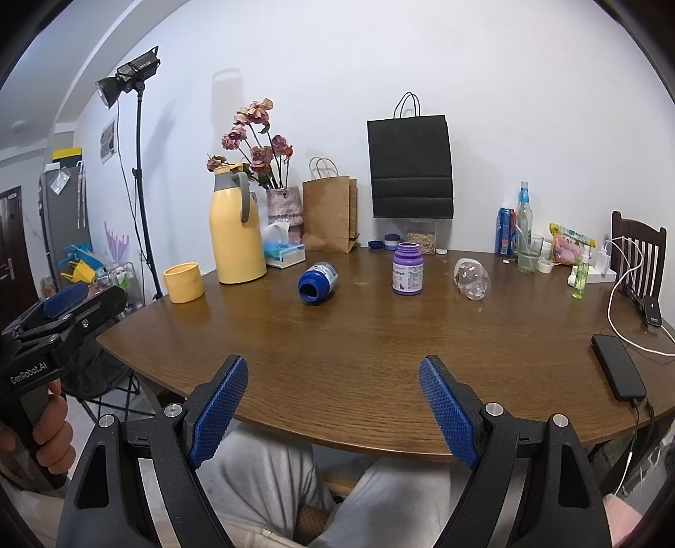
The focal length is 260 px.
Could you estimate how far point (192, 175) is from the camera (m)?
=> 1.091 metres
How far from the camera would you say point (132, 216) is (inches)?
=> 53.5 inches
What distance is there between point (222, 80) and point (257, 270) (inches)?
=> 40.0 inches
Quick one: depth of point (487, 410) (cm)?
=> 7.0 centimetres
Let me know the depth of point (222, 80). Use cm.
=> 85.5 centimetres
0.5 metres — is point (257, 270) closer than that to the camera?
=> No
